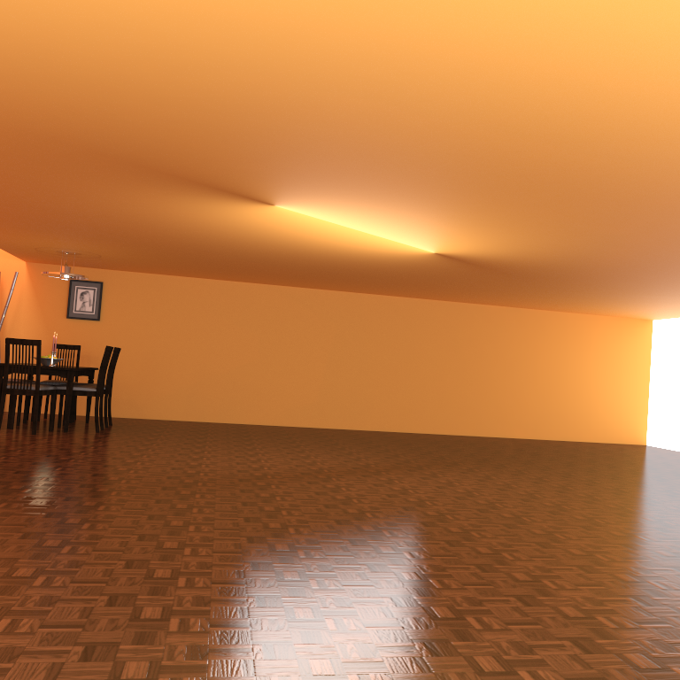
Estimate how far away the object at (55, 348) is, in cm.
775.6
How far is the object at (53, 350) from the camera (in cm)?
724.9
